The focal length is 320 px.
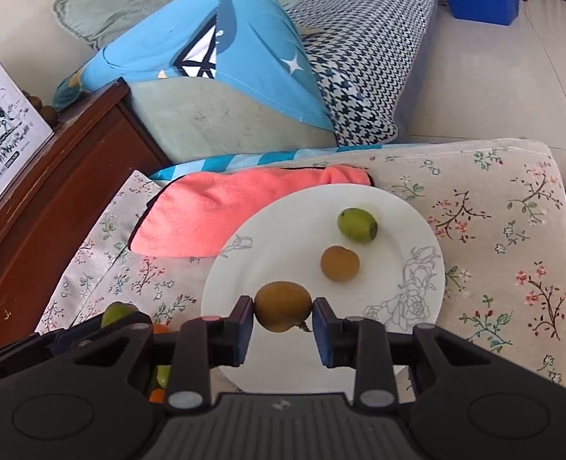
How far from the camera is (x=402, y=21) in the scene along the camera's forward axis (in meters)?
0.699

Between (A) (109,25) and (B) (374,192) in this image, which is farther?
(A) (109,25)

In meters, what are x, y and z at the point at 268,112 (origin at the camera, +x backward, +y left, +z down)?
(-0.388, 0.018, -0.147)

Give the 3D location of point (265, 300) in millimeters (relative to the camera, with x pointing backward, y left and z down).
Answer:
(-134, 7, 30)

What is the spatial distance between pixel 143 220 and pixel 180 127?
0.186 metres

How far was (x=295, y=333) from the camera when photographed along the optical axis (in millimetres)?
246

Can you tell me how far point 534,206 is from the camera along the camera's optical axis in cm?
22.0

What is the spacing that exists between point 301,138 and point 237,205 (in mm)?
133

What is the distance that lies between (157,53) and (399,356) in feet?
1.458

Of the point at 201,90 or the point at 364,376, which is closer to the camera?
the point at 364,376

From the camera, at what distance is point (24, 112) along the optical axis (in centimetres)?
36.5

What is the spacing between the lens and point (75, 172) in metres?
0.419

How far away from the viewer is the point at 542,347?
16.0 cm

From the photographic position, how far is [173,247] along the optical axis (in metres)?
0.359

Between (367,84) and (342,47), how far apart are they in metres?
0.081

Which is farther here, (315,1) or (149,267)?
(315,1)

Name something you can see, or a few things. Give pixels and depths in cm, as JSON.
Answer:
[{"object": "plate", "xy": [286, 236], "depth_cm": 30.8}, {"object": "brown fruit", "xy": [282, 306], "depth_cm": 13.2}]

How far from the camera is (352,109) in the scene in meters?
0.458
